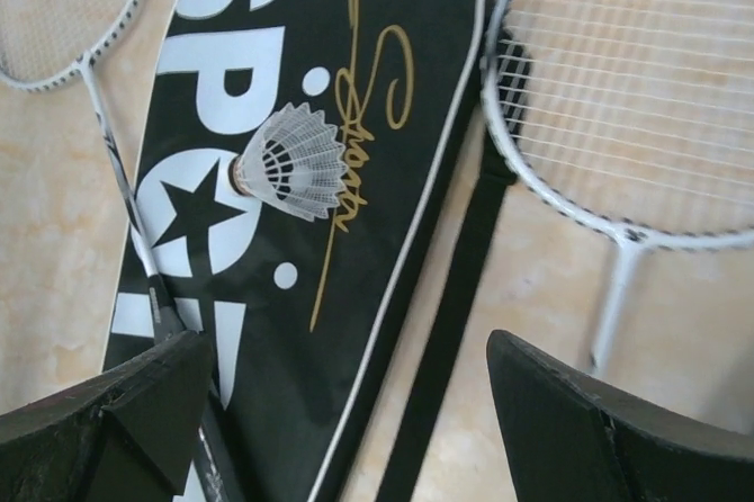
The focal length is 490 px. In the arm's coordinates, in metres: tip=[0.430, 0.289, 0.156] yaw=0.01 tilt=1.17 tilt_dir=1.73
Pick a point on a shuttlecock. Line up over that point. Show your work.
Shuttlecock: at (286, 171)
Spot straight below the gripper: (429, 371)
Offset right in the picture ≈ -0.077 m
Offset up in the picture ≈ 0.120 m
Picture right, in the arm's axes = (cos(yaw), sin(yaw)) = (cos(0.01), sin(0.01)) = (1.000, 0.010)
Picture up, in the arm's axes = (-sin(yaw), cos(yaw)) = (-0.010, 1.000)
Move = offset right · picture right + offset up · picture up = -0.077 · (1.000, 0.010) + 0.120 · (-0.010, 1.000) = (-0.078, 0.119) m
Target = tip + move = (0.430, 0.289) + (-0.078, 0.119) = (0.352, 0.408) m
Distance to move = √((-0.078)² + 0.119²) = 0.142 m
Lined up before the move (within 0.02 m)? 0.142 ≥ 0.02, so no
